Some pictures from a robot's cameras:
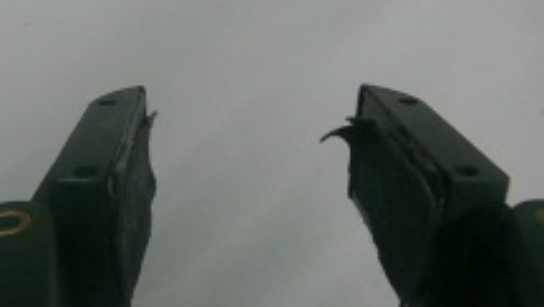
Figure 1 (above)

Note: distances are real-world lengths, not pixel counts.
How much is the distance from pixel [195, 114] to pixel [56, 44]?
About 5.1 cm.
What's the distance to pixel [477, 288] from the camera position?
Looks like 8.4 cm.
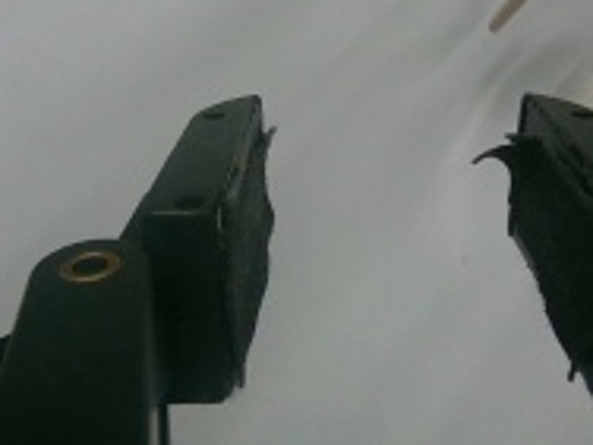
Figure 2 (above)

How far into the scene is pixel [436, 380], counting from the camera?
19.8 cm from the camera.
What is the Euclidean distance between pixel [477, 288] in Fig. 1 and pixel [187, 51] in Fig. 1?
Roughly 12.3 cm in a straight line.
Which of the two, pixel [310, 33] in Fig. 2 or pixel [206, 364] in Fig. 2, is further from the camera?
Pixel [310, 33] in Fig. 2 lies farther out.
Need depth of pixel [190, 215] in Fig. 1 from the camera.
It's 16.0 cm away.
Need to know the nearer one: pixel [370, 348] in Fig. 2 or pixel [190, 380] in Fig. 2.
Pixel [190, 380] in Fig. 2 is the nearer one.
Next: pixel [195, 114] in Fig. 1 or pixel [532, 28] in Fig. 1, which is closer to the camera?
Pixel [195, 114] in Fig. 1, I think.
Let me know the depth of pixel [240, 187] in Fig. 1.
Roughly 16.5 cm from the viewpoint.
